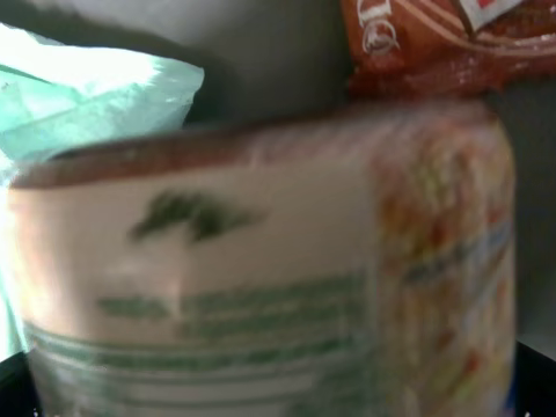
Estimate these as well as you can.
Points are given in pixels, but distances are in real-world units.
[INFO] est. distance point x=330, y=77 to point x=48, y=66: 5.9 centimeters.
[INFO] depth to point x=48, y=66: 7.5 centimeters.
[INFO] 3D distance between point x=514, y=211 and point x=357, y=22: 5.7 centimeters.
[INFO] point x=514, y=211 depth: 8.8 centimeters.
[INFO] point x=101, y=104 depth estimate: 7.6 centimeters.
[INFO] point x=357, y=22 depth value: 7.0 centimeters.
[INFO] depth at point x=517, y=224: 8.9 centimeters.
